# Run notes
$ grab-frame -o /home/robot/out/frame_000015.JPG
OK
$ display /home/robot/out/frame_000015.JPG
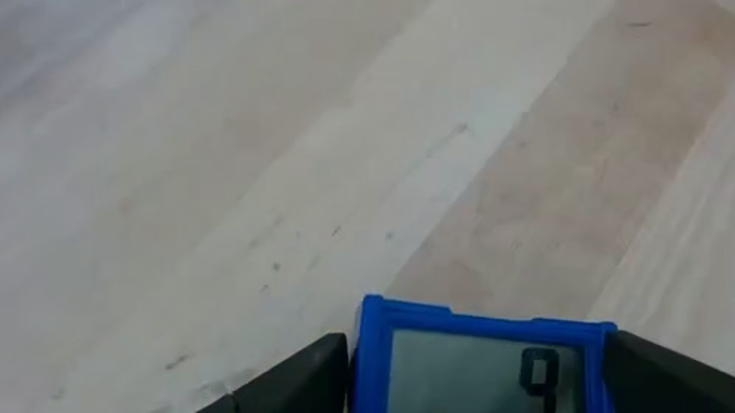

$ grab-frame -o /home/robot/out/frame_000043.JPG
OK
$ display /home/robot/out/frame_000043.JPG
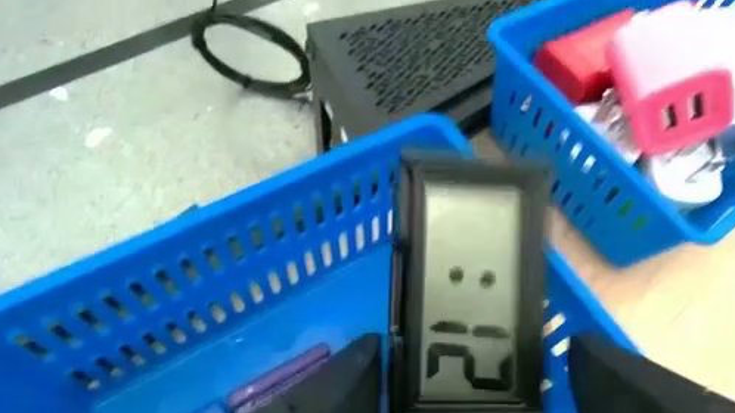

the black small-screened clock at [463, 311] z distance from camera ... 9.7 centimeters
